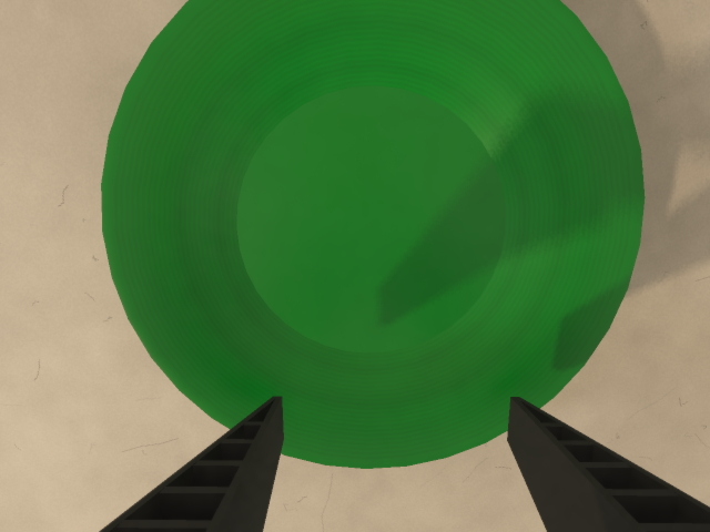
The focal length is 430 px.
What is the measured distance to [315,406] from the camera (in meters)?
0.147

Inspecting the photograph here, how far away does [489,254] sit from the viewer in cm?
14.5

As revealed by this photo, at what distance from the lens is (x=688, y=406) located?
0.538 feet

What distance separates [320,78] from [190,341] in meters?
0.091

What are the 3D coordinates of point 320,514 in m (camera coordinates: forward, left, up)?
(0.174, 0.014, -0.100)

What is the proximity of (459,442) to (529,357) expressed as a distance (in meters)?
0.036

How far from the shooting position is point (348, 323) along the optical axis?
150 millimetres

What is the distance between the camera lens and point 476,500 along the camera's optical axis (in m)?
0.173

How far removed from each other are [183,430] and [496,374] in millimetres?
117

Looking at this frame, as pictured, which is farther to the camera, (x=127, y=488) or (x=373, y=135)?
(x=127, y=488)

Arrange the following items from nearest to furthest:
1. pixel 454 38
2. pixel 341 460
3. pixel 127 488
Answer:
pixel 454 38 → pixel 341 460 → pixel 127 488

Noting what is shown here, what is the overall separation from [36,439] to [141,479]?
42mm

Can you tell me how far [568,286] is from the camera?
0.137 meters

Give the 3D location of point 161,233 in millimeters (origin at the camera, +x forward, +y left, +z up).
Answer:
(131, 59, 10)

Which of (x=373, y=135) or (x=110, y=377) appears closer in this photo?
(x=373, y=135)

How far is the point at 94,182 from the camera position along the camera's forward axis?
0.141 m

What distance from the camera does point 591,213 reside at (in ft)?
0.427
